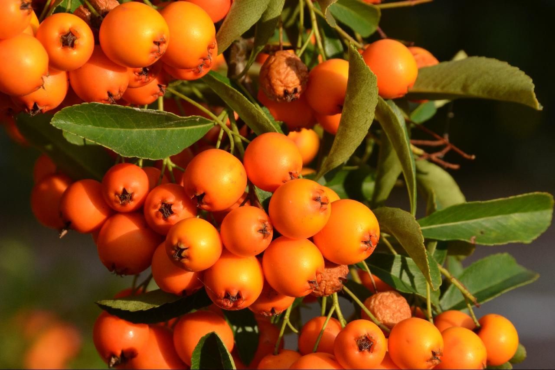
**Next: overall length of the green leaf seen at [132, 129]. Give it in mm. Roughly is fine.**
Roughly 19 millimetres

**Before I do anything, I need to know how wide the green leaf seen at [132, 129] is. Give it in mm. Roughly is fine.**
Roughly 6 millimetres

**The thin green stem seen at [366, 309] and the shriveled brown berry seen at [387, 308]: distance in mm? Roughly is fine.**
Roughly 4 millimetres

**please estimate depth for the thin green stem seen at [366, 309]
Give it in mm. Roughly is fine.**
Roughly 113 millimetres

